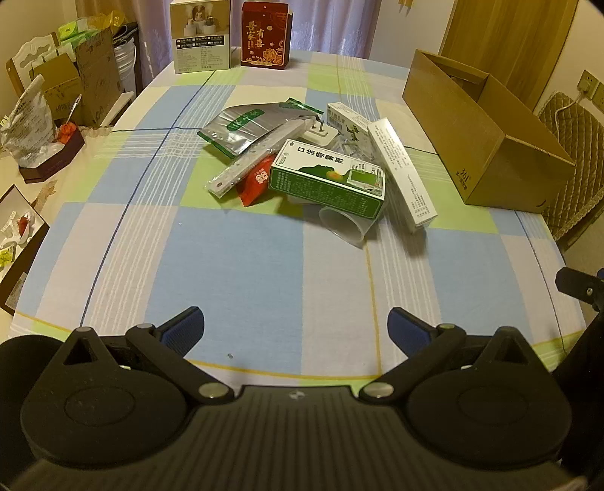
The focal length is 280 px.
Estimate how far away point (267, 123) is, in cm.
36.0
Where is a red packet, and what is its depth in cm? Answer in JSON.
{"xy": [265, 21], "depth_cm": 46.8}
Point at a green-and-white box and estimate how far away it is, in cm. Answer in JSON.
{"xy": [305, 171], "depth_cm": 26.3}
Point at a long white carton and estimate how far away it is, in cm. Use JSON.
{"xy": [418, 210], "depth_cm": 25.3}
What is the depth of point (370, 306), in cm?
26.0
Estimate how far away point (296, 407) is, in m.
0.055
